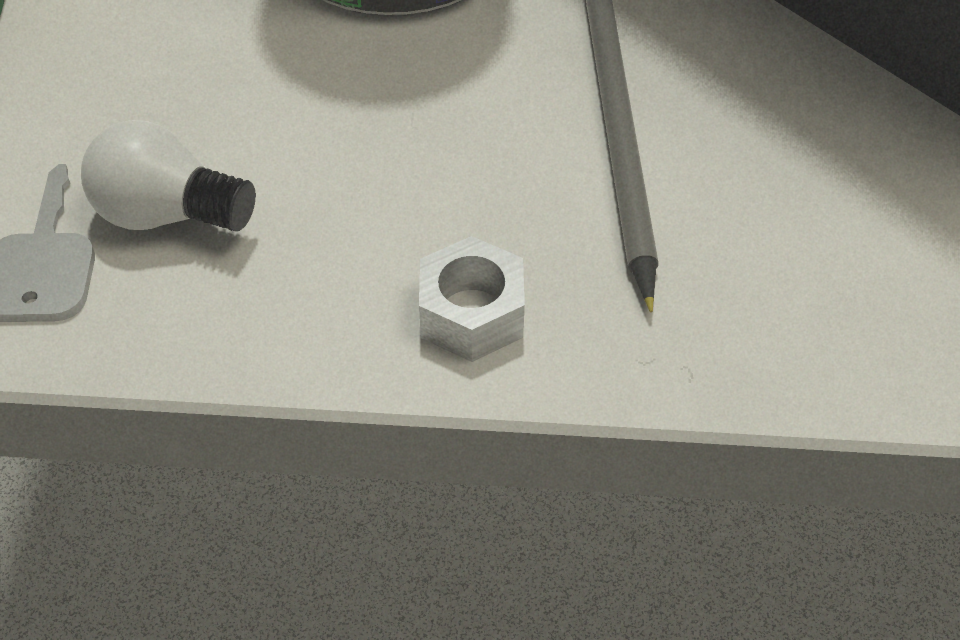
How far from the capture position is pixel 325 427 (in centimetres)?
31.7

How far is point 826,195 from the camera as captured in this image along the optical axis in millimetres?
356

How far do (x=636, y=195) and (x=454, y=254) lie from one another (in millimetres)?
54

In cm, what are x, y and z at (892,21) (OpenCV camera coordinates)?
(11.8, -8.6, 37.5)

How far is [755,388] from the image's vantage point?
318 millimetres

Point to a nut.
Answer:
[471, 274]

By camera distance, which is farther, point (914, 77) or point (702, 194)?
point (914, 77)

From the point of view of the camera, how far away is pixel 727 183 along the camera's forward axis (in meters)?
0.359

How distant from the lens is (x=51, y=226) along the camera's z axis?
0.347 metres

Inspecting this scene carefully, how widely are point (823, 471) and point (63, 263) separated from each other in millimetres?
199

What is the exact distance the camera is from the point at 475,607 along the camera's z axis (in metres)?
1.146

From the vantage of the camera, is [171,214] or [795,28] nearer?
[171,214]

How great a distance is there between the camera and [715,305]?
334 millimetres

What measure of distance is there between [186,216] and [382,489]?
90.0 cm

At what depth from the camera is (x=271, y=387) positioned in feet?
1.045

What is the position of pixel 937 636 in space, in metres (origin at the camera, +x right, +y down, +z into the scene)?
(0.395, 0.274, 1.129)

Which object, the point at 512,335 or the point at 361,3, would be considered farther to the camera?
the point at 361,3

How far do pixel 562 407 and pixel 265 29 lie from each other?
162 mm

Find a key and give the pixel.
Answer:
(45, 264)
